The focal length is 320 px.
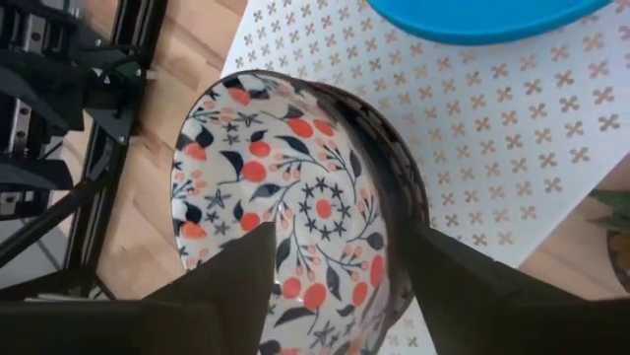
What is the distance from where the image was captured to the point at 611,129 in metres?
0.132

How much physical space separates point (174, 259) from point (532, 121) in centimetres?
49.5

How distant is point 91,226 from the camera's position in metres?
0.580

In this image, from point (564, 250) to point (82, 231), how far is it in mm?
732

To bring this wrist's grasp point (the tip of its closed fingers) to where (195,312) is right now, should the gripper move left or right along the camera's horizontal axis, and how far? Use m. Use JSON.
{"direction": "left", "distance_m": 0.029}

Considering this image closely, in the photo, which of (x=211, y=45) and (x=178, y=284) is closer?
(x=178, y=284)

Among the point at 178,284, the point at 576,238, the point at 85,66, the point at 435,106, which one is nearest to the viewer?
the point at 178,284

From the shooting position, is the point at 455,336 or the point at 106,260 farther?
the point at 106,260

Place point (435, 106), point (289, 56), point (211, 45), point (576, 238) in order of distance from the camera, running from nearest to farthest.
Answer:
point (435, 106), point (289, 56), point (576, 238), point (211, 45)

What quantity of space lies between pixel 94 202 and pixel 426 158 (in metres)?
0.594

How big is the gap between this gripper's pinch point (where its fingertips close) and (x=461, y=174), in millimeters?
87

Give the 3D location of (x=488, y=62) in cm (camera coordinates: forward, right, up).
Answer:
(15.1, 8.4, 5.6)

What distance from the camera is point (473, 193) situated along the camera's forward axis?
0.161 m

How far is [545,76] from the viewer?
141mm

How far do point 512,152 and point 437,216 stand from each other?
0.156 feet

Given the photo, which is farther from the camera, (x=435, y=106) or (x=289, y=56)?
(x=289, y=56)

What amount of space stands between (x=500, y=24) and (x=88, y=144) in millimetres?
630

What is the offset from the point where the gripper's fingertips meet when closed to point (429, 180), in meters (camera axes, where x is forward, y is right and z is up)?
(0.061, 0.052, 0.018)

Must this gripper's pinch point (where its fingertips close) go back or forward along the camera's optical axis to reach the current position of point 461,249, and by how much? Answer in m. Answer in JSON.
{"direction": "back", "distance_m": 0.028}

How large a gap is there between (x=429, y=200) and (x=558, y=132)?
0.065 meters

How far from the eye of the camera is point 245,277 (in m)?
0.070

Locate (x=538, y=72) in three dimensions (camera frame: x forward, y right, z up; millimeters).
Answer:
(142, 102, 48)

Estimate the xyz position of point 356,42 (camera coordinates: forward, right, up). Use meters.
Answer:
(0.179, 0.025, 0.077)

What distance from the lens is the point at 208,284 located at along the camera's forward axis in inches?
2.47

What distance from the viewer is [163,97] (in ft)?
1.508

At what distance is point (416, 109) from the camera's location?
16.9 cm

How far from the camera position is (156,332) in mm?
37
